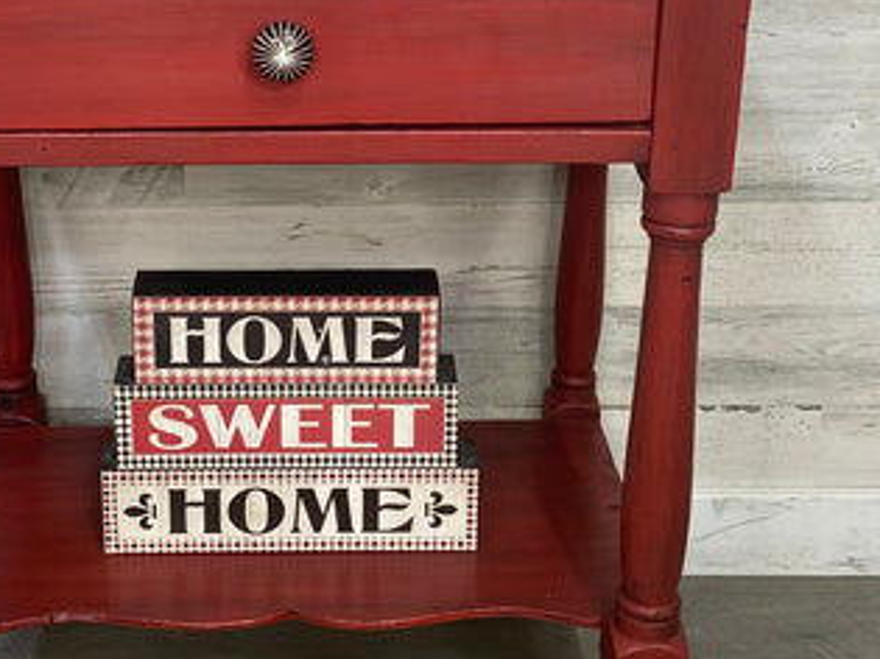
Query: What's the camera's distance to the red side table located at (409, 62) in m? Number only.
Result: 1.72
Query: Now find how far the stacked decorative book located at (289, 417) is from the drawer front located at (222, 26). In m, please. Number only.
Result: 0.38
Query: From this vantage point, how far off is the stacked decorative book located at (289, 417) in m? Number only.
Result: 1.97
